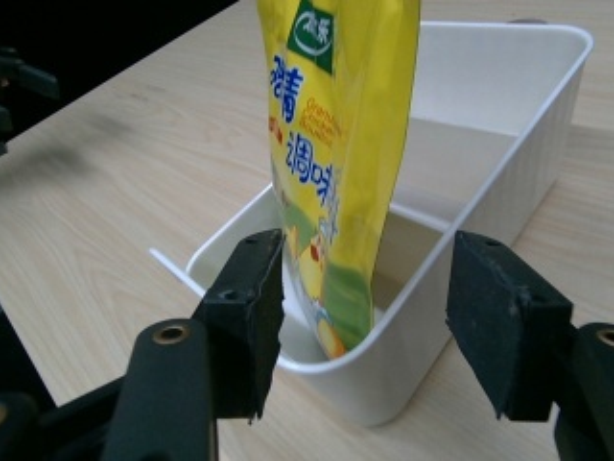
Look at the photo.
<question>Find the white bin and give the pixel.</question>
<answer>(534, 123)</answer>
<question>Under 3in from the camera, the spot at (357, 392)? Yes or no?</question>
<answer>No.</answer>
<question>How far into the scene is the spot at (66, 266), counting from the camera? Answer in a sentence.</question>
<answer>The picture puts the spot at (66, 266) at a depth of 14in.</answer>
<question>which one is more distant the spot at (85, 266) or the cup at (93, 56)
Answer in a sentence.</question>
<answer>The camera can't see the cup from here.</answer>
